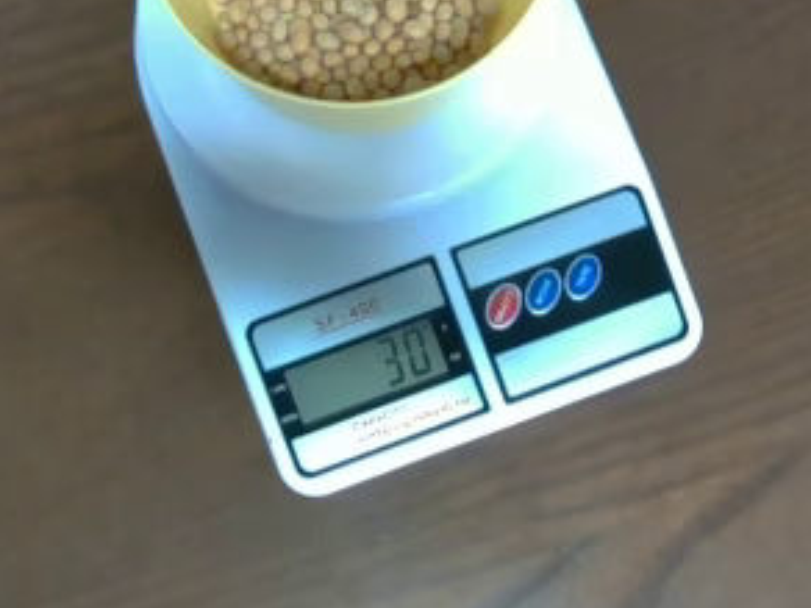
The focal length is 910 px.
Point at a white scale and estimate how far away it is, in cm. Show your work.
Location: (442, 259)
Endpoints: (198, 247), (616, 95)
Apparent size = sqrt((616 - 198)^2 + (247 - 95)^2) = 445 px
Physical size ≈ 15.1 cm
Depth = focal length * physical size / apparent size = 910 * 15.1 / 445 = 30.9 cm
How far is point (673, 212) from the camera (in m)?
0.33
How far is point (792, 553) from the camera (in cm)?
31.4
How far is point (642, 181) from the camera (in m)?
0.30
